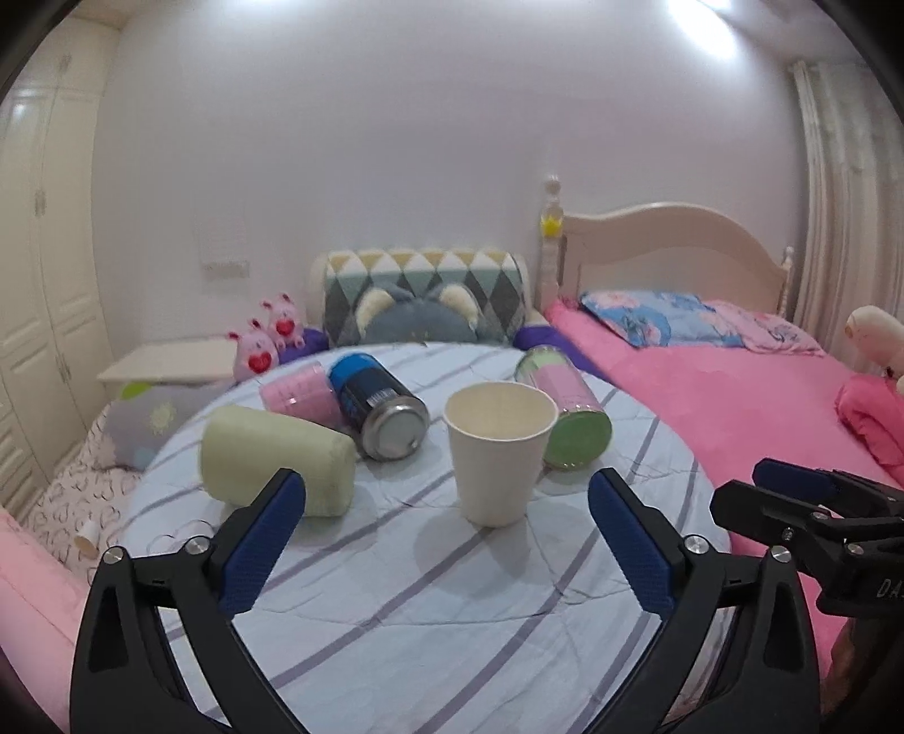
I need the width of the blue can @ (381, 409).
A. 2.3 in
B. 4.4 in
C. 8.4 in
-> A. 2.3 in
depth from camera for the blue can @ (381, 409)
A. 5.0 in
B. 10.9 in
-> B. 10.9 in
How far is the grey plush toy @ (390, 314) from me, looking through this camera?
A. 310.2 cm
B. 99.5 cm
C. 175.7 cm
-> B. 99.5 cm
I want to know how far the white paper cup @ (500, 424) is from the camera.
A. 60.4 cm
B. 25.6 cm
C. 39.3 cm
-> B. 25.6 cm
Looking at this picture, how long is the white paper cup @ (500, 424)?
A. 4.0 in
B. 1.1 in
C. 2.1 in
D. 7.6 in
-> A. 4.0 in
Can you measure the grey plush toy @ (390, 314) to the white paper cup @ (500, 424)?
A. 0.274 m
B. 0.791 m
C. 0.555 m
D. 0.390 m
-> B. 0.791 m
